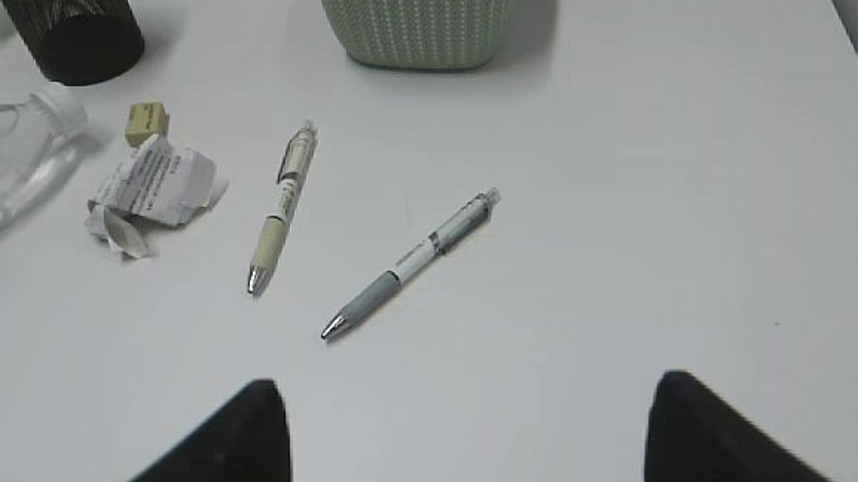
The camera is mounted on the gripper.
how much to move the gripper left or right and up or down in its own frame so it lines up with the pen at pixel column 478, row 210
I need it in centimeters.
Right 1.0 centimeters / down 7.1 centimeters

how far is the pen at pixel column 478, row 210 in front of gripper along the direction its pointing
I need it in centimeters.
~31.7 centimeters

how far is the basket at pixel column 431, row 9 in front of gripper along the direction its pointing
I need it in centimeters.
~41.4 centimeters

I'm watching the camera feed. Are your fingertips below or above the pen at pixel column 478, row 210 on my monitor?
Below

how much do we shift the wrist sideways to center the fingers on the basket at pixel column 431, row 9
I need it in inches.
Left 0.7 inches

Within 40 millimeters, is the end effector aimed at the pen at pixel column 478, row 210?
No

